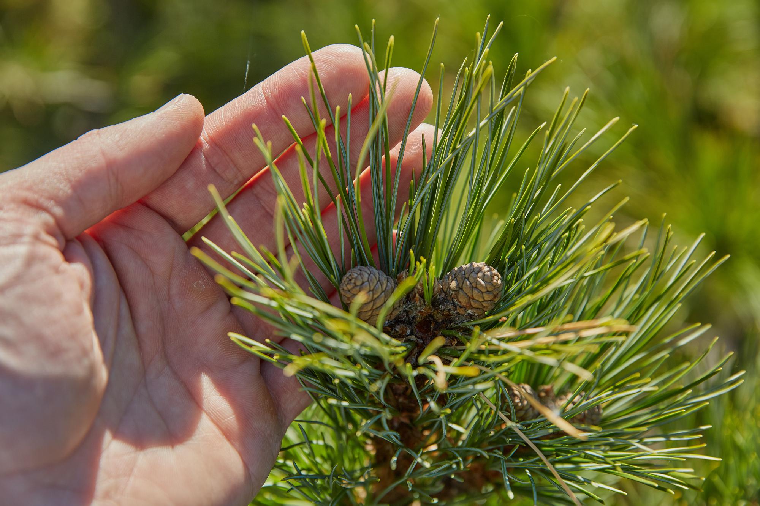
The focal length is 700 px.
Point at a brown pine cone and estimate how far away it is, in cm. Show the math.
Location: (371, 290)
Opposite edges: (348, 270), (392, 318)
Apparent span = √((392 - 348)² + (318 - 270)²) = 65 px
Actual span ≈ 1.8 cm
Distance = focal length × actual span / apparent span = 700 × 1.8 / 65 = 19.4 cm
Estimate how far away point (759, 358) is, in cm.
26.0
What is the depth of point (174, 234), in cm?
25.5
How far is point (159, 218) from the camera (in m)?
0.26
